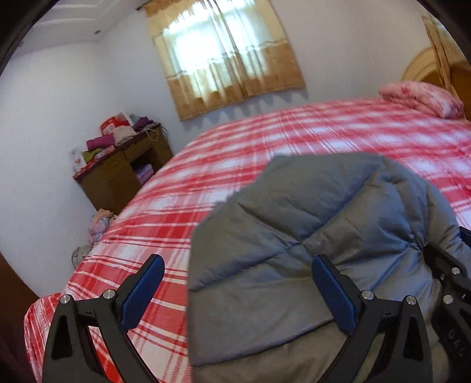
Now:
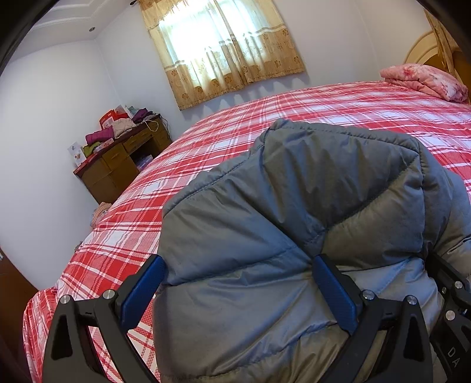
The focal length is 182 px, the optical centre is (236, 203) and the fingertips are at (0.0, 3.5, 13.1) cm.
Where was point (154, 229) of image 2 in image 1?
[171, 246]
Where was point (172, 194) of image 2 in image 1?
[185, 212]
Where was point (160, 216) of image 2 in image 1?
[177, 234]
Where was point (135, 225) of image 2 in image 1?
[149, 240]
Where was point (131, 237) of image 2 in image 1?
[146, 252]
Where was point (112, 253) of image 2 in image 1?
[126, 266]
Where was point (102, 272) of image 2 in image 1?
[117, 284]
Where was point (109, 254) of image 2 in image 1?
[124, 268]
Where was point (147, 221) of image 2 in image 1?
[161, 237]
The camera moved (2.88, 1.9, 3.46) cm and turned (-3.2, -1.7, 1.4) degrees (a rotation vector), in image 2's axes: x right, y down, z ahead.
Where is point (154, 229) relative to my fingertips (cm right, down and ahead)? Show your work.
Same point in image 1: (171, 246)
Lens distortion: too large to triangulate
Depth ≈ 27.5 cm
Right of the camera ≈ -13.5 cm
Down from the camera ≈ 4.4 cm
From the fingertips = (right, down, depth) − fingertips = (-13.5, 4.4, 27.5) − (0.0, 3.5, 13.1) = (-13.5, 0.9, 14.4) cm
Between the fingers? no
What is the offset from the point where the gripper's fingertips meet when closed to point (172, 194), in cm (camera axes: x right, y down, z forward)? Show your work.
Same point in image 1: (185, 212)
Lens distortion: small
Corrected for the turn = (185, 212) rotated by (3.2, 1.7, -1.4) degrees = (191, 203)
Shift in x = 191 − 172 = 19 px
Pixels from centre = 191 − 236 = -45 px
Depth = (focal length × move right − pixels from centre × move ahead) / shift = (182 × 2.88 − (-45) × 3.46) / 19 = (524.16 − (-155.7)) / 19 = 679.86 / 19 = 35.8 cm
Right of the camera ≈ -13.1 cm
Down from the camera ≈ -1.9 cm
From the fingertips = (right, down, depth) − fingertips = (-13.1, -1.9, 35.8) − (0.0, 3.5, 13.1) = (-13.1, -5.4, 22.7) cm
Between the fingers? no
